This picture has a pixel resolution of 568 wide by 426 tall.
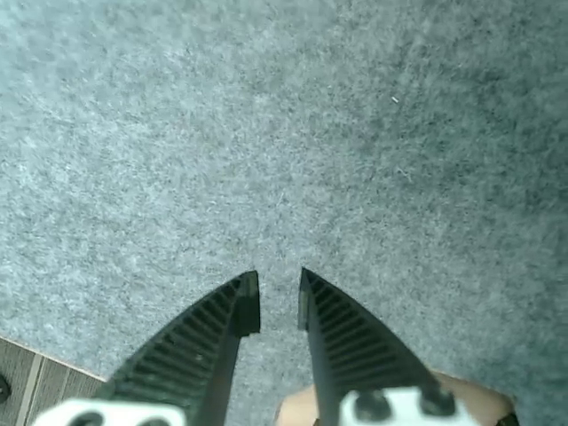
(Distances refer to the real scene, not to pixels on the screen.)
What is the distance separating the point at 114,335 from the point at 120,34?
0.564 ft

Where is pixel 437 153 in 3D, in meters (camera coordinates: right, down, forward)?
(0.078, -0.030, 0.201)

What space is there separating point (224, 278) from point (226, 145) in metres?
0.075

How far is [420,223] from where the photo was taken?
8.20 inches

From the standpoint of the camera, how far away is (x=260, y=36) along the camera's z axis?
199mm

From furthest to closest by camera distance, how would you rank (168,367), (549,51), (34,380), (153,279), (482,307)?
1. (34,380)
2. (153,279)
3. (482,307)
4. (549,51)
5. (168,367)

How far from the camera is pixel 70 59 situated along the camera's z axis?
0.697 ft

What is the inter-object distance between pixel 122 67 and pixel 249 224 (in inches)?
4.17

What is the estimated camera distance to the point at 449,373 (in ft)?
0.721

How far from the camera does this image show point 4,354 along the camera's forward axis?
3.494ft

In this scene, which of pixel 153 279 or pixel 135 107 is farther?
pixel 153 279

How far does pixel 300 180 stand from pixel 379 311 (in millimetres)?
84

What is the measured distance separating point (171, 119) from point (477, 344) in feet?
0.666

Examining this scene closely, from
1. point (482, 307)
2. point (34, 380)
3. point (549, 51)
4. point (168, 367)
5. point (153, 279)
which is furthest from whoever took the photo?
point (34, 380)

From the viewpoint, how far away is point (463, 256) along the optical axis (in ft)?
0.687

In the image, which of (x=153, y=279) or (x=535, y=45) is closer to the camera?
(x=535, y=45)

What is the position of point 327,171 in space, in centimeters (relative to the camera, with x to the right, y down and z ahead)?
(2.3, -2.2, 21.0)

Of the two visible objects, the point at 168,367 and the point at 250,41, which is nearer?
the point at 168,367

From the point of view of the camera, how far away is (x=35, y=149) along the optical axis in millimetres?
225

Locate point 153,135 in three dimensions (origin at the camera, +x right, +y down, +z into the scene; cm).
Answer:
(-7.0, -4.2, 21.6)

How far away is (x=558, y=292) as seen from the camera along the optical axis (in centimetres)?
20.9

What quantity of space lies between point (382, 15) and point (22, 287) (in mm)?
253

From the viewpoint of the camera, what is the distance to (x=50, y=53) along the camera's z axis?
0.213 meters
